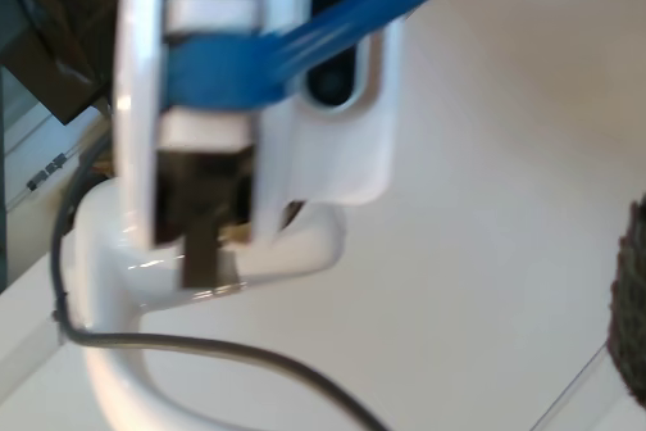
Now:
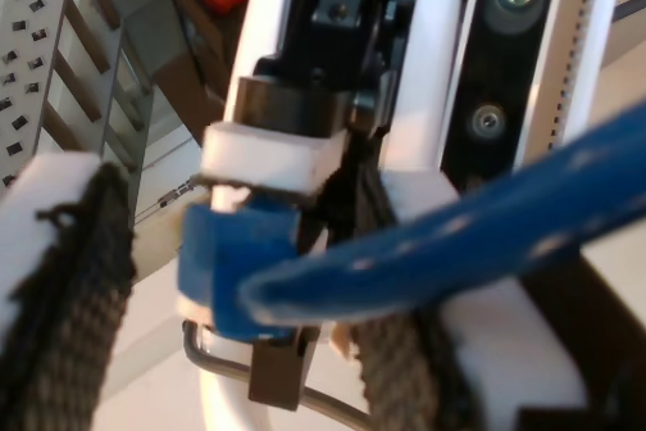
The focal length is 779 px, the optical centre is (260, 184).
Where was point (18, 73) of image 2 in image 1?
out of view
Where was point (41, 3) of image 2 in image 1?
out of view
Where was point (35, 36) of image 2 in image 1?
out of view
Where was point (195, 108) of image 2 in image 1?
[49, 84]
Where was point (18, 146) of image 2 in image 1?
out of view
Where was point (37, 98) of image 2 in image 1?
out of view
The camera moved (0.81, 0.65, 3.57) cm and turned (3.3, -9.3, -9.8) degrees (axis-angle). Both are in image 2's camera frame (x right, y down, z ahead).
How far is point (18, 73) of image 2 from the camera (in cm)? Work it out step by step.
Same point in image 1: out of view, so can't triangulate
Depth ≈ 274.0 cm
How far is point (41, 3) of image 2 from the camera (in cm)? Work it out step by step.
Same point in image 1: out of view, so can't triangulate
Depth ≈ 280.6 cm
